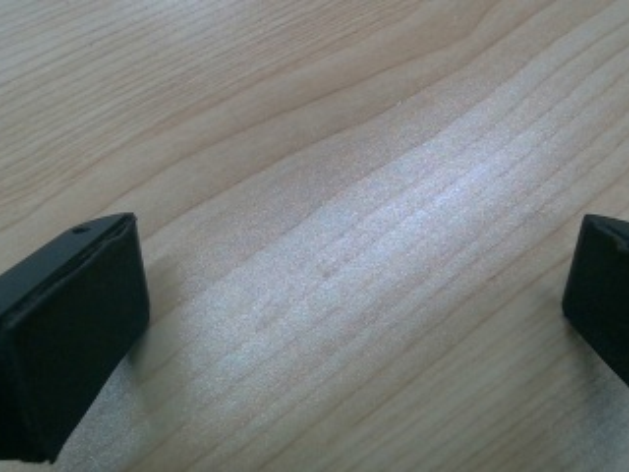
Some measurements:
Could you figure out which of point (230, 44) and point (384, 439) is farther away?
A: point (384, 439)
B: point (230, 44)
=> B
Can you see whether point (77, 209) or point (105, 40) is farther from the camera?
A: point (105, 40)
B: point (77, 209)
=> A
